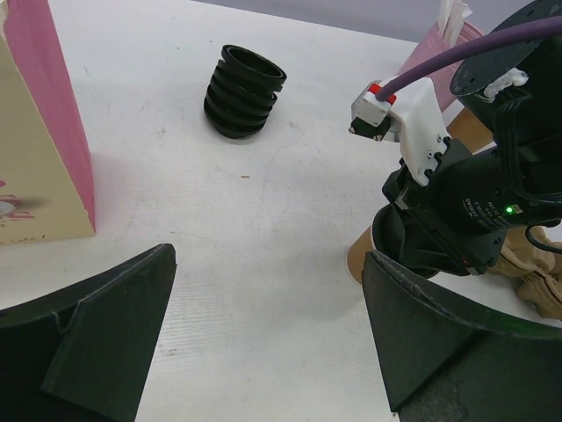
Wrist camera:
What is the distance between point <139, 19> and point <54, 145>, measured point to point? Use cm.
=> Around 40.1 cm.
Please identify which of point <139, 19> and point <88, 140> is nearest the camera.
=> Point <88, 140>.
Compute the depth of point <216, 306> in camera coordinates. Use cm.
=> Around 37.8 cm.
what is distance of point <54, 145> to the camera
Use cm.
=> Around 22.6 cm.
